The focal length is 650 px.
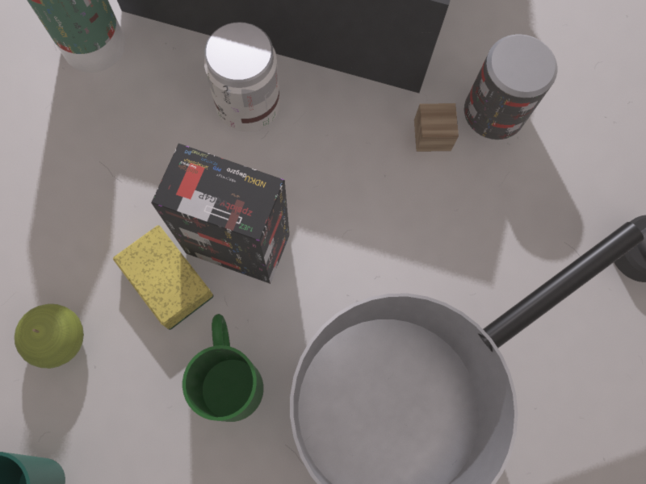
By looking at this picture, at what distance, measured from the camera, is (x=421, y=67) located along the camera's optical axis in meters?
0.731

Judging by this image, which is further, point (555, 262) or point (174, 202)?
point (555, 262)

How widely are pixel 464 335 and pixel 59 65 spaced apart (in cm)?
56.5

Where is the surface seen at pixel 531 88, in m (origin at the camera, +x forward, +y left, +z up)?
(0.665, -0.213, 0.157)

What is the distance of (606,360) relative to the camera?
70.0cm

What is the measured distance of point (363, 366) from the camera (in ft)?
2.259

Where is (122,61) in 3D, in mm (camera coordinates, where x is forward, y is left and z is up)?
(786, 242, 217)

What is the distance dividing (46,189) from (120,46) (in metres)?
0.192

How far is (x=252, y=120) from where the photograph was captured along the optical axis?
73.3 centimetres

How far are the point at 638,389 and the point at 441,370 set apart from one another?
211 mm

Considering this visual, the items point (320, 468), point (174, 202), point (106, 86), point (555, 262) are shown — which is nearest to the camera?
point (174, 202)

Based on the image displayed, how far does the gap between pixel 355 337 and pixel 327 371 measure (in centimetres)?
4.7

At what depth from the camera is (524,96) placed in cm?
66.6

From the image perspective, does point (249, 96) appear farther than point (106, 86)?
No

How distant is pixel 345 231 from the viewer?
28.89 inches

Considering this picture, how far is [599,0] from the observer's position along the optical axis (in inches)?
32.53

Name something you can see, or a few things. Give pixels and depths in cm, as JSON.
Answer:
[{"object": "pot", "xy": [421, 384], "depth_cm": 68.5}, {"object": "box", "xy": [224, 212], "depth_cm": 55.7}, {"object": "jar", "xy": [243, 76], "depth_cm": 65.6}, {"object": "sponge", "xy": [163, 277], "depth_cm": 67.7}]

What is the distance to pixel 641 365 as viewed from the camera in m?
0.700
